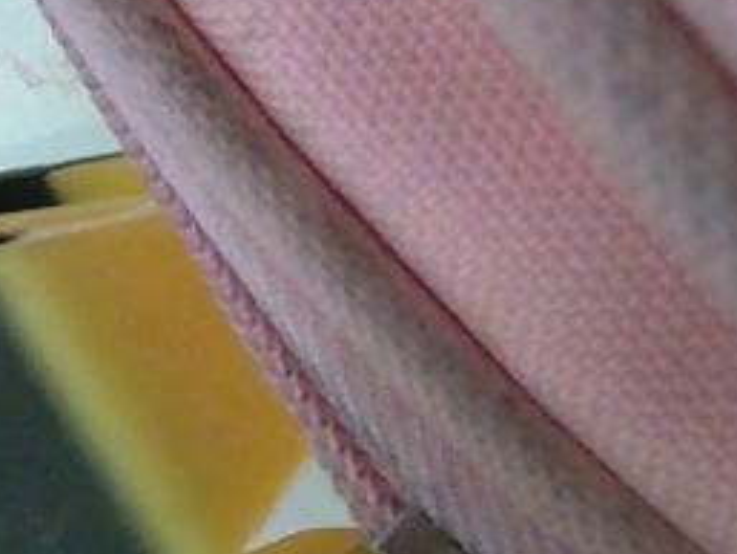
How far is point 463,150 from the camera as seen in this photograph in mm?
64

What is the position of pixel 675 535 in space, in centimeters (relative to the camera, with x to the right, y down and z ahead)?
(1.8, 1.5, 6.7)

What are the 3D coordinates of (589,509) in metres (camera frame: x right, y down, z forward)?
(0.013, 0.013, 0.066)

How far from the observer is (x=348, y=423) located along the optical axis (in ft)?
0.235

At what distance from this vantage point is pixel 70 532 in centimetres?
9.7

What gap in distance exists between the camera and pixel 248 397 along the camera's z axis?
0.349ft

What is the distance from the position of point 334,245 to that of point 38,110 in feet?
0.959

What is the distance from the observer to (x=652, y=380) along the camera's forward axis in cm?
6.4

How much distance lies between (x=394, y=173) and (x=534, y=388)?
16 mm

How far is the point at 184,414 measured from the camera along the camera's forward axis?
0.329 ft

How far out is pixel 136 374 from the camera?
97mm

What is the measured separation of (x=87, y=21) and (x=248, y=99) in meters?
0.011

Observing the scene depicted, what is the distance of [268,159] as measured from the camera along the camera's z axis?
6.7cm

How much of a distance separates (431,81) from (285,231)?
0.042ft

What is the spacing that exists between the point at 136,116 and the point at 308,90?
0.47 inches

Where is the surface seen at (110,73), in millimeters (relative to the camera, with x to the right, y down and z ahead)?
(-16, -13, 70)

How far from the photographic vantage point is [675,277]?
0.201 ft
